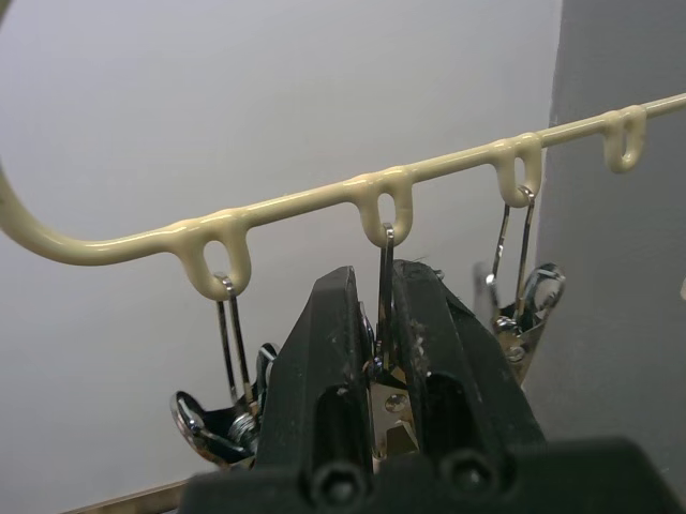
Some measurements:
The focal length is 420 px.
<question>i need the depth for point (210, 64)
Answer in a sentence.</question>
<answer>The depth of point (210, 64) is 61.9cm.</answer>
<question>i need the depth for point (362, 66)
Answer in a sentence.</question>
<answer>The depth of point (362, 66) is 67.7cm.</answer>
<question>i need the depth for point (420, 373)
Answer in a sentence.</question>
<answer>The depth of point (420, 373) is 6.6cm.</answer>
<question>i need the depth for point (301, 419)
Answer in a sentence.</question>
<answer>The depth of point (301, 419) is 6.4cm.</answer>
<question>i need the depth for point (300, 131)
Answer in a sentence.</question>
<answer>The depth of point (300, 131) is 68.6cm.</answer>
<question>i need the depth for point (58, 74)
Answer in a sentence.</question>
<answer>The depth of point (58, 74) is 56.9cm.</answer>
